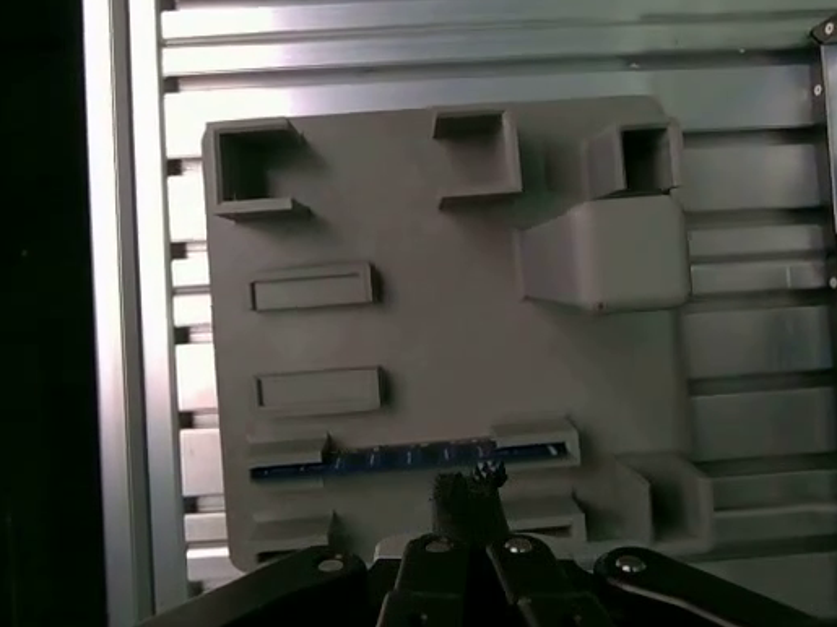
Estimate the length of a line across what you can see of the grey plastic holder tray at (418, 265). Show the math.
Physical size: about 21.4 cm
Opposite edges: (216, 350), (675, 323)
Size in the image = sqrt((675 - 216)^2 + (350 - 323)^2) = 460 px
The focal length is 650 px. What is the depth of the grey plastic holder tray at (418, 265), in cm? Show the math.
Depth = focal length * physical size / size in the image = 650 * 21.4 / 460 = 30.2 cm
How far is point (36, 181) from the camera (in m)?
1.079
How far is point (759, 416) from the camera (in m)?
0.307
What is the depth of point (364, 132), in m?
0.299
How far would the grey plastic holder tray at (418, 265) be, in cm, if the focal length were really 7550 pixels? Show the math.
Depth = focal length * physical size / size in the image = 7550 * 21.4 / 460 = 351.2 cm
